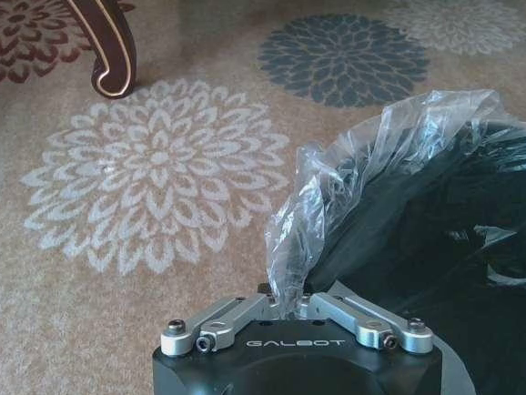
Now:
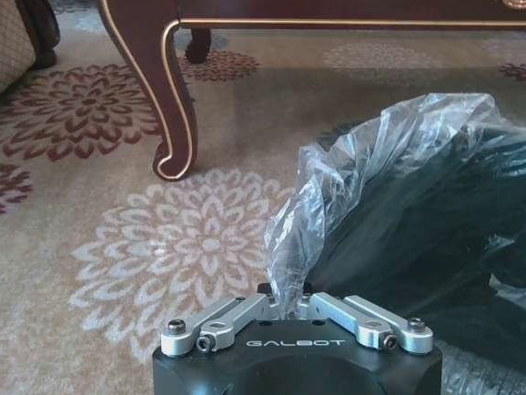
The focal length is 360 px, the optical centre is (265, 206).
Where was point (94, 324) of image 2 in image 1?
[51, 243]
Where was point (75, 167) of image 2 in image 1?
[12, 92]
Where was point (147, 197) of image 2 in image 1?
[92, 117]
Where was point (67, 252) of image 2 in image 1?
[16, 180]
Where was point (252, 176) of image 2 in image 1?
[199, 85]
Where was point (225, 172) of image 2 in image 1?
[171, 83]
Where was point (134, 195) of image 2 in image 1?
[77, 116]
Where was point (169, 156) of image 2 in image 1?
[106, 71]
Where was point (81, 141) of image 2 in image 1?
[14, 64]
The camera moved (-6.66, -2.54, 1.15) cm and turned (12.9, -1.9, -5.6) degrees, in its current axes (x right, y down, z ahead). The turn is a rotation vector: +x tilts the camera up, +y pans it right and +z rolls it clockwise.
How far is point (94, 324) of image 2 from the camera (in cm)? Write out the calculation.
Same point in image 1: (51, 243)
Lens distortion: small
Corrected for the turn = (51, 243) rotated by (-12.9, 1.9, 5.6) degrees = (51, 305)
Disparity in x = 51 - 94 = -43 px
Pixels from centre = 51 - 265 = -214 px
Depth = (focal length * move right - pixels from centre * move ahead) / disparity = (360 * (-6.66) - (-214) * 1.15) / (-43) = (-2397.6 - (-246.1)) / (-43) = -2151.5 / (-43) = 50.0 cm
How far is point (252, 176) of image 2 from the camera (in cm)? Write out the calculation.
Same point in image 1: (199, 85)
Lens distortion: small
Corrected for the turn = (199, 85) rotated by (-12.9, 1.9, 5.6) degrees = (222, 166)
Disparity in x = 222 - 252 = -30 px
Pixels from centre = 222 - 265 = -43 px
Depth = (focal length * move right - pixels from centre * move ahead) / disparity = (360 * (-6.66) - (-43) * 1.15) / (-30) = (-2397.6 - (-49.45)) / (-30) = -2348.15 / (-30) = 78.3 cm
